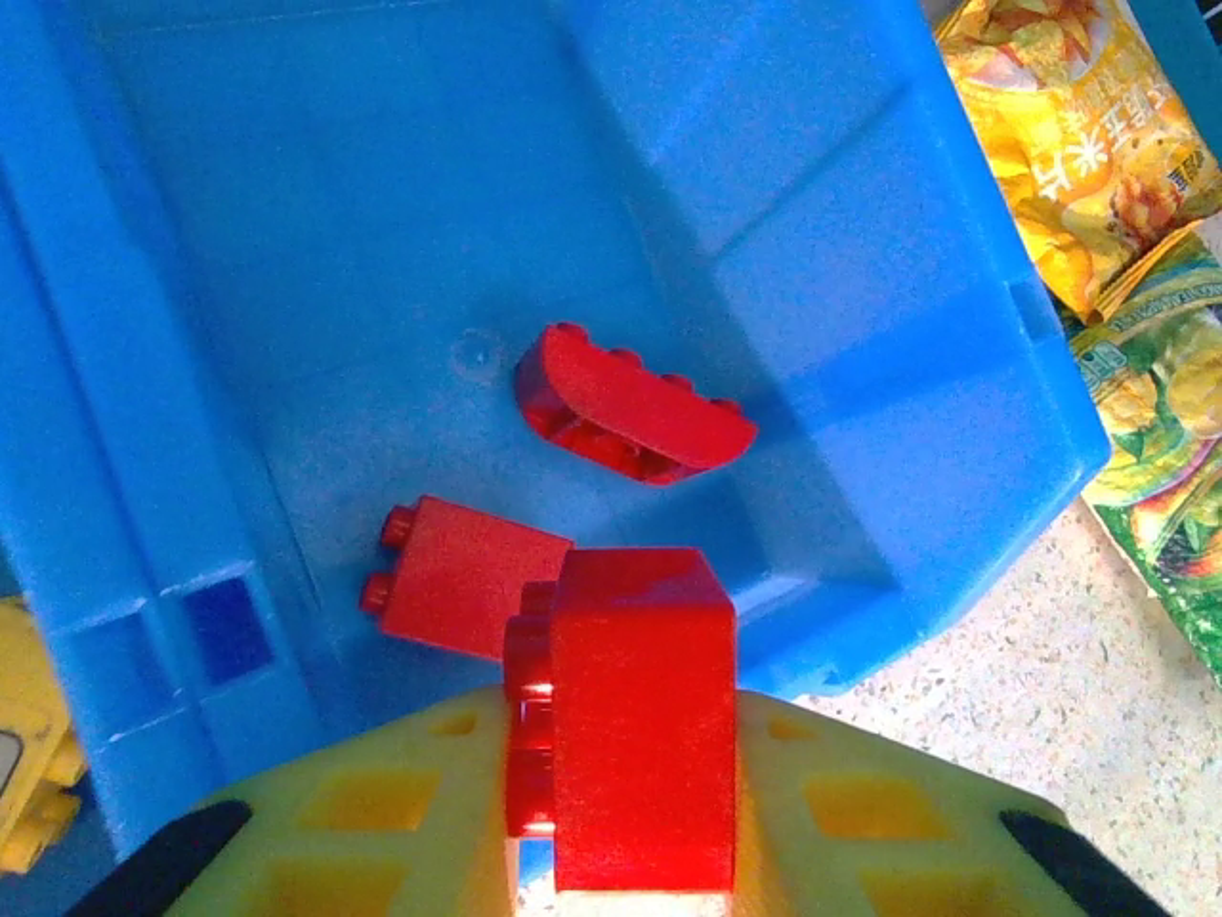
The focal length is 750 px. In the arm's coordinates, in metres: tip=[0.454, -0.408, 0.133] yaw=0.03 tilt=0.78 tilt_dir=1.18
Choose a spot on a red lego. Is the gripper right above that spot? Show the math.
Red lego: at (640, 717)
Where the gripper would land: (621, 730)
Gap right in the picture ≈ -0.004 m
Gap up in the picture ≈ 0.003 m
Picture right, in the arm's axes = (cos(yaw), sin(yaw)) = (cos(0.03), sin(0.03)) = (1.000, 0.030)
Picture up, in the arm's axes = (-sin(yaw), cos(yaw)) = (-0.030, 1.000)
Move = gap right * picture right + gap up * picture up = -0.004 * (1.000, 0.030) + 0.003 * (-0.030, 1.000) = (-0.004, 0.003) m
Goal = tip + move = (0.454, -0.408) + (-0.004, 0.003) = (0.450, -0.405) m
Length of the move = sqrt((-0.004)^2 + 0.003^2) = 0.005 m
Lined up (within 0.02 m)? 0.005 < 0.02, so yes
